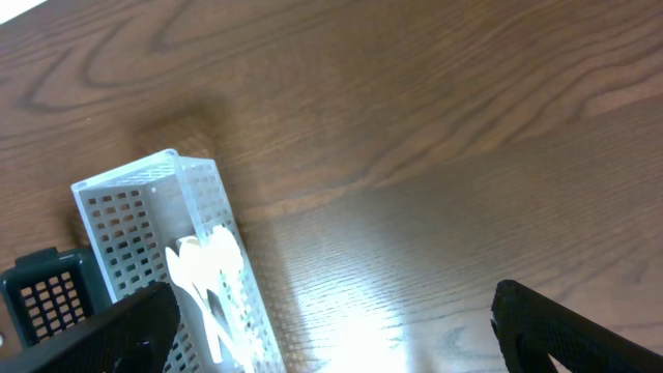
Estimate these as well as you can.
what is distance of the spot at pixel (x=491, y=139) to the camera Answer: roughly 35.1 cm
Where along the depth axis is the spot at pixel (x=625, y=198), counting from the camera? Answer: roughly 33.6 cm
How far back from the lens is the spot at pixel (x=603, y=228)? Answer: roughly 34.2 cm
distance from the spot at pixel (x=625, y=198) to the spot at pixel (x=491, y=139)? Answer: roughly 14.3 cm
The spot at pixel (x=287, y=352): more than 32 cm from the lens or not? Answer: yes
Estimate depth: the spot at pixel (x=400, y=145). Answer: roughly 36.7 cm
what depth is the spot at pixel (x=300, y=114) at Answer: roughly 38.1 cm
